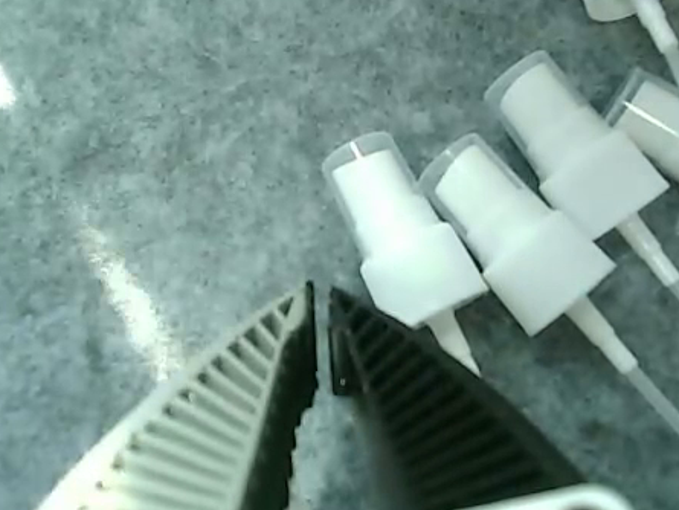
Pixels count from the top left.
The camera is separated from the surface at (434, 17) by 15.3 cm.
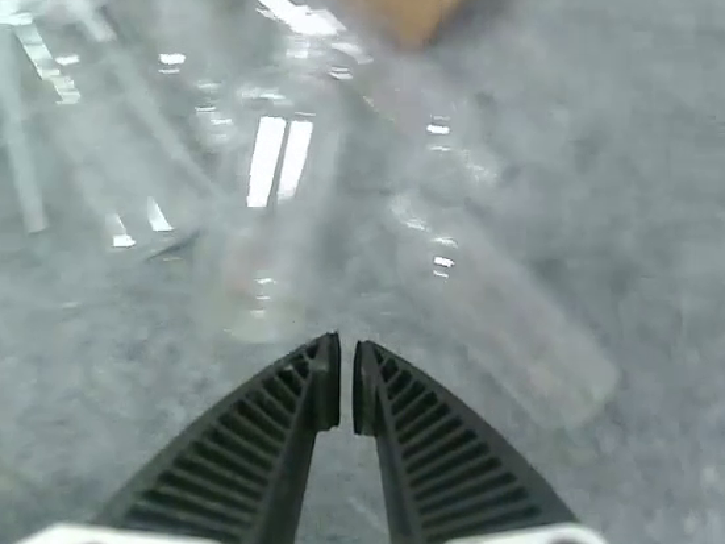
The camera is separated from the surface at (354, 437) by 25.7 cm.
